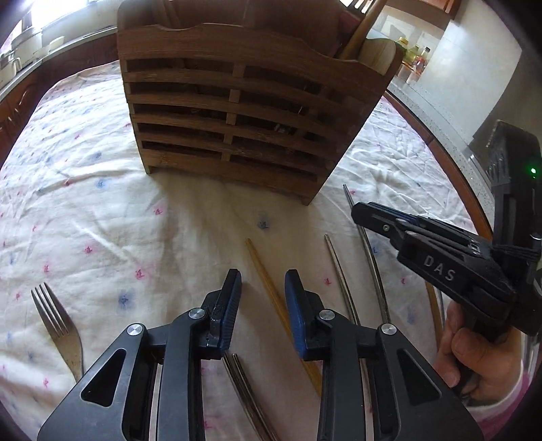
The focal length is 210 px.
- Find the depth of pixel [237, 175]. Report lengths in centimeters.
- 15.3 centimeters
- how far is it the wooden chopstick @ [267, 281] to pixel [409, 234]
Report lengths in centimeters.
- 9.2 centimeters
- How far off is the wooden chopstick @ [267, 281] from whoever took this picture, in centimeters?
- 13.1 centimeters
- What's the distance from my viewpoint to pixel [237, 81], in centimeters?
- 8.9 centimeters
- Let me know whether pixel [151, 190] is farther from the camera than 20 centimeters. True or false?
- false
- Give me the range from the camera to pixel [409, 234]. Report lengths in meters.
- 0.096 meters
